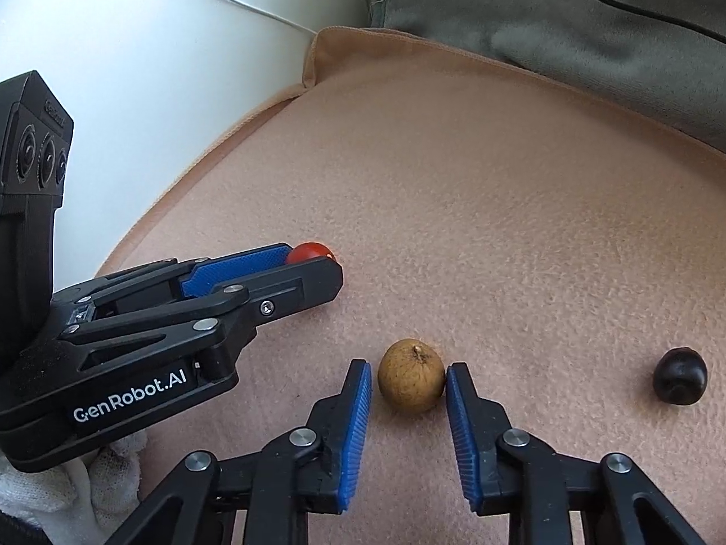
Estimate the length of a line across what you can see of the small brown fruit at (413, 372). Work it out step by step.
Physical span ≈ 2.4 cm
Endpoints: (393, 407), (429, 347)
Span in the image = √((429 − 393)² + (407 − 347)²) = 70 px
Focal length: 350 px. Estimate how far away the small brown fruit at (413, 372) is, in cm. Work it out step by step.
Depth = focal length × physical span / span in the image = 350 × 2.4 / 70 = 12.0 cm
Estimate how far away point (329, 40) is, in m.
0.25
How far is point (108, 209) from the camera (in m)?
0.19
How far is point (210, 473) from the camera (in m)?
0.06
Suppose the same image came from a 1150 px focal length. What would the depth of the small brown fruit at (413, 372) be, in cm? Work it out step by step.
Depth = focal length × physical span / span in the image = 1150 × 2.4 / 70 = 39.4 cm
